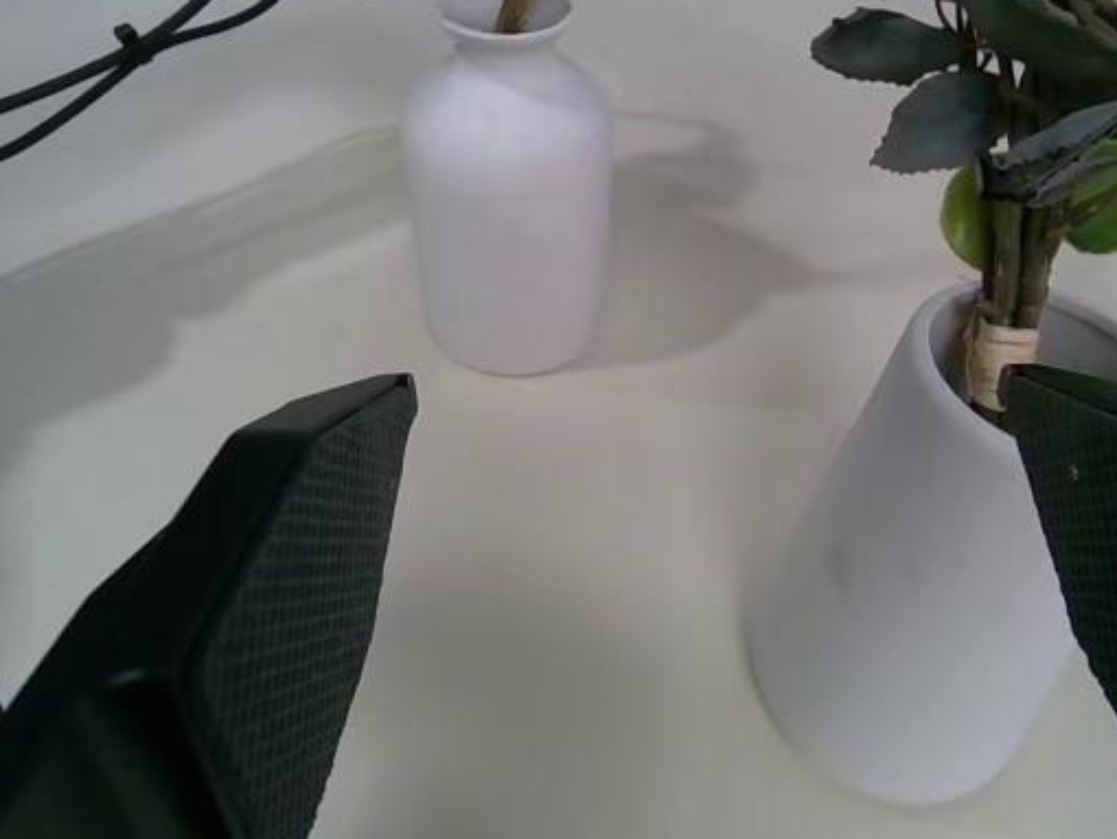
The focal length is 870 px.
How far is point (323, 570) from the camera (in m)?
0.072
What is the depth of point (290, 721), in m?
0.066
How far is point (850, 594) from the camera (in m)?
0.210
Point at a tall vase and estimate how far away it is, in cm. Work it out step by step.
Position in the image: (509, 128)
Endpoints: (410, 183), (611, 174)
Apparent size = sqrt((611 - 410)**2 + (183 - 174)**2) = 201 px
True size ~ 7.1 cm
Distance from the camera = focal length * true size / apparent size = 870 * 7.1 / 201 = 30.7 cm
